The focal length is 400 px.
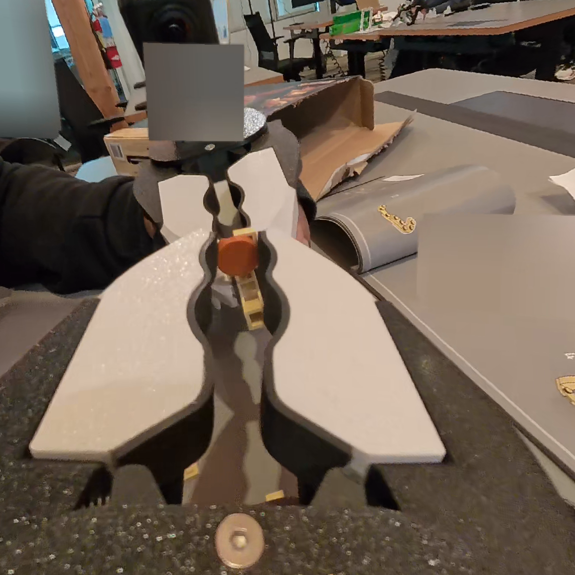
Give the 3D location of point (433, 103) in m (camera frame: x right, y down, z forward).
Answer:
(0.226, -0.297, 0.656)

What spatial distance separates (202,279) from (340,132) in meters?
0.568

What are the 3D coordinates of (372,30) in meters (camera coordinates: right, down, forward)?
(0.642, -2.026, 3.129)

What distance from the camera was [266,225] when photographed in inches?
6.60

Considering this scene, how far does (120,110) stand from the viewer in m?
2.474

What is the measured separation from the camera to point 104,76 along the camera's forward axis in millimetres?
2531

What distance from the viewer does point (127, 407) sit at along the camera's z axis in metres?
0.068

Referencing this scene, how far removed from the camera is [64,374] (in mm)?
72

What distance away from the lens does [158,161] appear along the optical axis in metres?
0.216

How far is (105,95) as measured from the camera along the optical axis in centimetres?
256.4

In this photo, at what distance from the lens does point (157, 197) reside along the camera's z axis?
19.6cm

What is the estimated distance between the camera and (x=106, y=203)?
0.327 meters

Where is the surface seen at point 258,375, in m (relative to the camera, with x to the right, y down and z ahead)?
(-0.020, 0.051, 0.248)
